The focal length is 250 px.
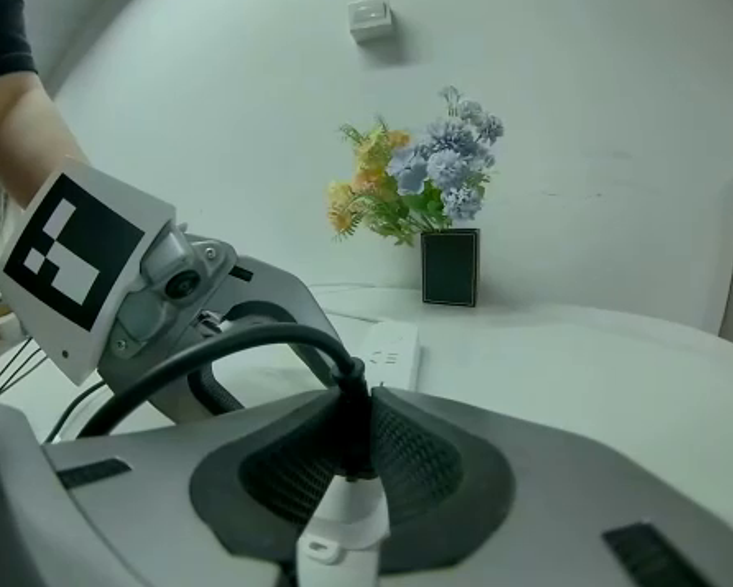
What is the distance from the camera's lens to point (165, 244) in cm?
9.4

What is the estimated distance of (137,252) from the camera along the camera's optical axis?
87 mm

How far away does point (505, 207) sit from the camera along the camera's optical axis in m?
0.445

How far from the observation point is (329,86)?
1.409 feet

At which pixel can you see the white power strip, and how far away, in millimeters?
(385,355), 227 millimeters

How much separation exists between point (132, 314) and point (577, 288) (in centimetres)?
68.0

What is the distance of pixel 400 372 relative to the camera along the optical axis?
0.684 ft

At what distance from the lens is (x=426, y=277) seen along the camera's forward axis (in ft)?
1.348

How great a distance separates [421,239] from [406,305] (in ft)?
0.388

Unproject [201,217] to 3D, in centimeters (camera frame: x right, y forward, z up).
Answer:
(-46.7, 59.6, 20.4)

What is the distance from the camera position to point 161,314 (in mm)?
102

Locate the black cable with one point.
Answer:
(204, 359)

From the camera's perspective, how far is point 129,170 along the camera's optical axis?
2.010 feet

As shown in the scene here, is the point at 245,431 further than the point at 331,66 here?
No

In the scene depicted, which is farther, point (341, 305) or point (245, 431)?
point (341, 305)

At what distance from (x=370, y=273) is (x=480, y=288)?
0.779 ft

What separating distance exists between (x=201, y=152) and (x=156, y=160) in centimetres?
22.4

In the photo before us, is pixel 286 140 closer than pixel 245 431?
No

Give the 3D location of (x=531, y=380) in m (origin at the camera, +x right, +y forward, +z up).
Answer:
(0.160, 0.216, -0.088)
